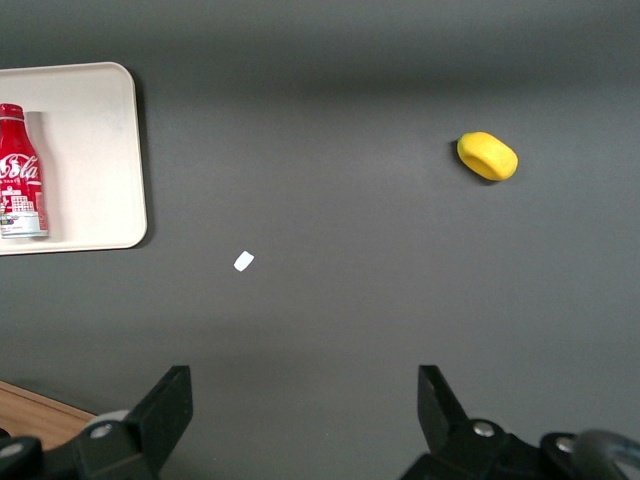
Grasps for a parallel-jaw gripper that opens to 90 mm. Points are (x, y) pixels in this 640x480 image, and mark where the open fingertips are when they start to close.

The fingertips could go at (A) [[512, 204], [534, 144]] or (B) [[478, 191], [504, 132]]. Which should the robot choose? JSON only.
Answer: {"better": "B", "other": "misses"}

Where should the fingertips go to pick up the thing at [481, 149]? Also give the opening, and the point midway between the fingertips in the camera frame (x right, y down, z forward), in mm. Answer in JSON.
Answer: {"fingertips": [[475, 128], [488, 187]], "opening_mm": 84, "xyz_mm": [222, -116, 541]}

